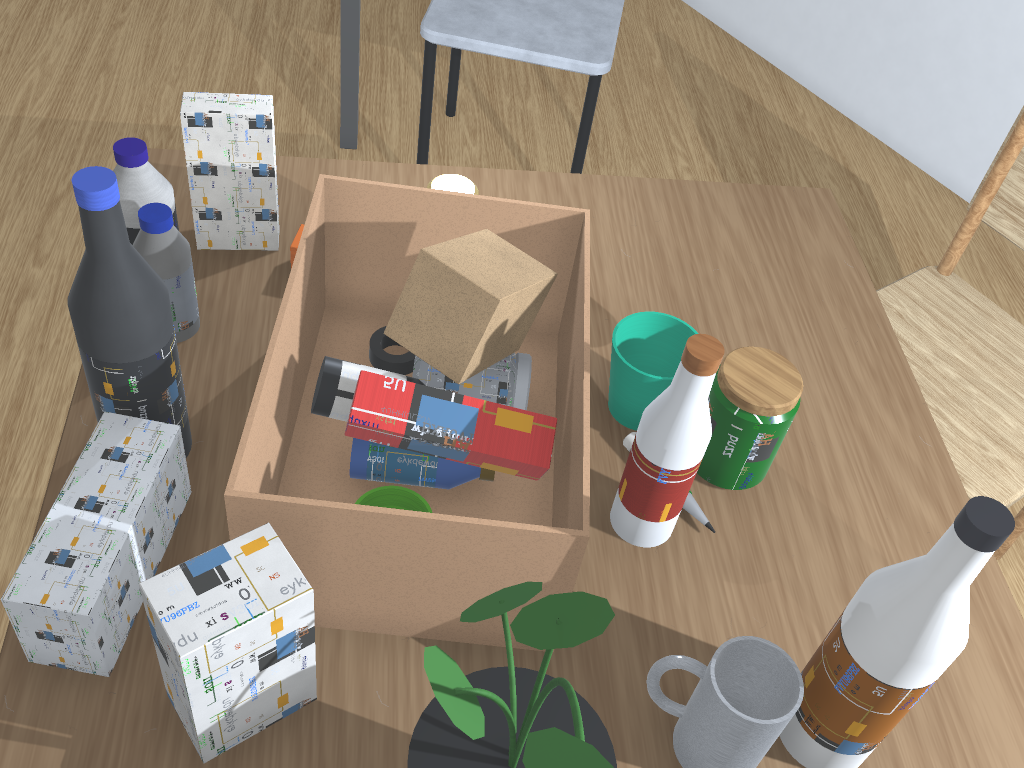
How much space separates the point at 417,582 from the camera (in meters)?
0.804

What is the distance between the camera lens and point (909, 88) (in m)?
2.974

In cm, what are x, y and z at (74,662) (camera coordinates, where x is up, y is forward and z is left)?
(-21.3, 80.0, 33.5)

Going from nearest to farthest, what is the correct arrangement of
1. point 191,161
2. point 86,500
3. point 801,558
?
1. point 86,500
2. point 801,558
3. point 191,161

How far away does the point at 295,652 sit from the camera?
74.5 centimetres

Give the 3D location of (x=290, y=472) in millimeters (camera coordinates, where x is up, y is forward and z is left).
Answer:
(-81, 960, 203)

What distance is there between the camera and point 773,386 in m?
0.940

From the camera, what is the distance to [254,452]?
2.635 ft

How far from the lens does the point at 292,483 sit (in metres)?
0.952

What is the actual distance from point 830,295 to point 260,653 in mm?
806

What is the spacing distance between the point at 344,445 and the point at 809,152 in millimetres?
2392

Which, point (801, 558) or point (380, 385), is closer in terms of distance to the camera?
point (380, 385)

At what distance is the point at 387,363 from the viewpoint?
1.044 m

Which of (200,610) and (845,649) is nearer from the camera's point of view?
(200,610)

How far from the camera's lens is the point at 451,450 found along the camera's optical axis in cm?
86.5

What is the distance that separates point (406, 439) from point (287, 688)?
0.214m

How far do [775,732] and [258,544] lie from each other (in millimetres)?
388

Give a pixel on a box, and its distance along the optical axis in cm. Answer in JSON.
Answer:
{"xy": [469, 303], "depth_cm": 86.6}
